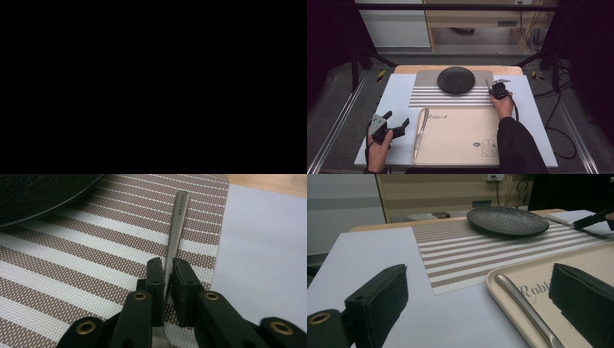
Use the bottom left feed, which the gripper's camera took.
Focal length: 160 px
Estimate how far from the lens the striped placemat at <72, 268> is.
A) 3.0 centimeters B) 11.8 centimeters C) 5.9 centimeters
B
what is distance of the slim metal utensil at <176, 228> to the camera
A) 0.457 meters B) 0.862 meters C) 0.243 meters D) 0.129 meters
D
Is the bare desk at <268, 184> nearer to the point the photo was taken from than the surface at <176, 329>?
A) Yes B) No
B
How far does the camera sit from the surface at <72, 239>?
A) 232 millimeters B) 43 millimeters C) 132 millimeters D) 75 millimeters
C
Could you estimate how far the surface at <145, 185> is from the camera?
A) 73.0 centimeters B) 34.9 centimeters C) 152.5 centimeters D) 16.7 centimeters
D
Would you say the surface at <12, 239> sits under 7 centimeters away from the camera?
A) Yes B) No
B
